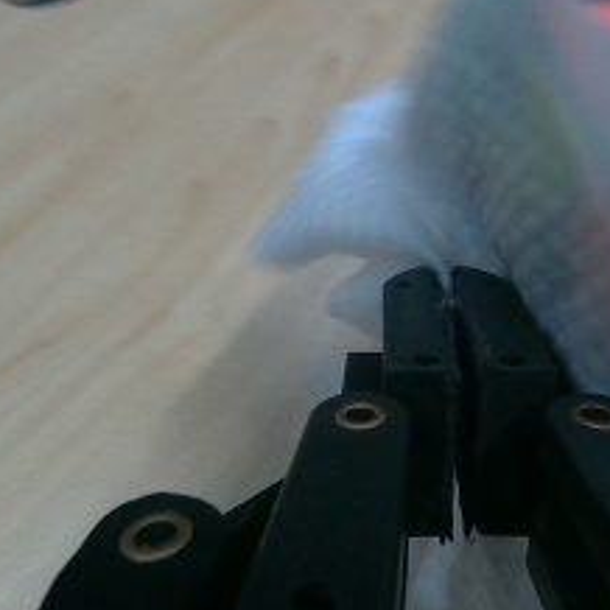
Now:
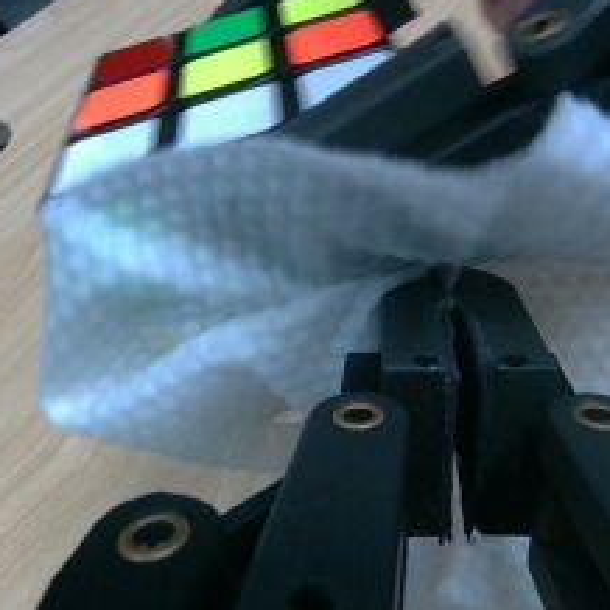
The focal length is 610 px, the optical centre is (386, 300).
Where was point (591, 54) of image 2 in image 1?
moved
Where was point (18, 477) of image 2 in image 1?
[129, 333]
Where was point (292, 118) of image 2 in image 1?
moved
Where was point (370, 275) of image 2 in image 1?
moved
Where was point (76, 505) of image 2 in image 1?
[197, 370]
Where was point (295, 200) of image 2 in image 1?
moved
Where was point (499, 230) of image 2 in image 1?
moved
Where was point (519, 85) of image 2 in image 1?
moved
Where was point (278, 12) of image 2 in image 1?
out of view
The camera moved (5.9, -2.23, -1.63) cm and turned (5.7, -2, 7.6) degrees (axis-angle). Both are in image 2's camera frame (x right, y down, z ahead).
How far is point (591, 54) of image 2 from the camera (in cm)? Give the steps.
Same point in image 1: it moved, so can't triangulate
Depth by eye ≈ 7.0 cm
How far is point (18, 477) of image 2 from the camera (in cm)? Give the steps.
Same point in image 1: (129, 333)
Lens distortion: small
With the camera's turn undone = (129, 333) rotated by (-5.7, 2, -7.6) degrees = (161, 426)
Parallax in x = 161 - 18 = 143 px
Pixels from centre = 161 - 386 = -225 px
Depth = (focal length · move right - pixels from centre · move ahead) / parallax = (610 · 5.9 - (-225) · (-1.63)) / 143 = (3599 - 366.75) / 143 = 3232.25 / 143 = 22.6 cm
